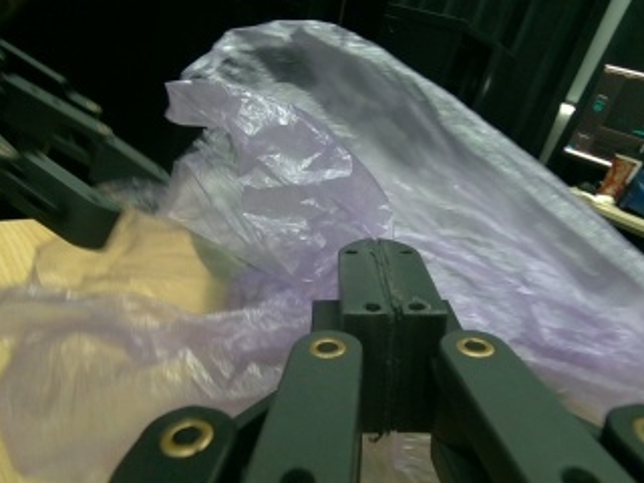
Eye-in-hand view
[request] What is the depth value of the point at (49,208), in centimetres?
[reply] The depth is 17.1 centimetres.
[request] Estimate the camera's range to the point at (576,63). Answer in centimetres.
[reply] Around 182.3 centimetres.
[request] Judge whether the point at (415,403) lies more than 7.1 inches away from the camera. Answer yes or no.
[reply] No.
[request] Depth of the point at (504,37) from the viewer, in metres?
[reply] Roughly 1.956 metres.
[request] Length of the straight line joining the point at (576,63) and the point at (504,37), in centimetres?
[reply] They're about 33.7 centimetres apart.
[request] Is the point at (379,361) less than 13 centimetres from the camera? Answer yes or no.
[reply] Yes.
